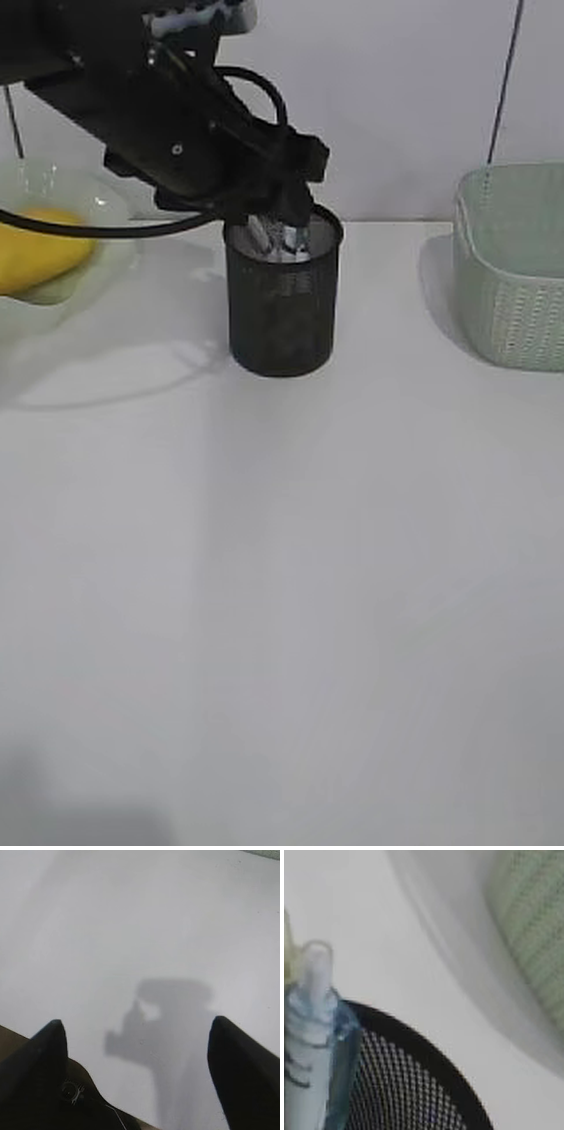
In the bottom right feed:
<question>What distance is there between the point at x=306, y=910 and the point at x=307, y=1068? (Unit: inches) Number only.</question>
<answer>5.8</answer>
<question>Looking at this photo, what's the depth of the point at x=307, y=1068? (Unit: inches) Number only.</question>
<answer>5.3</answer>
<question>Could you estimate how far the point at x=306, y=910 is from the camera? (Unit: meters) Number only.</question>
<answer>0.272</answer>
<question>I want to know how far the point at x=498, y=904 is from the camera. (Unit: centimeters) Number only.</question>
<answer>29.4</answer>
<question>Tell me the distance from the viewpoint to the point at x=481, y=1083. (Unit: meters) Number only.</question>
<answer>0.271</answer>
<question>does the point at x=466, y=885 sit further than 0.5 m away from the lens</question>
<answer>No</answer>
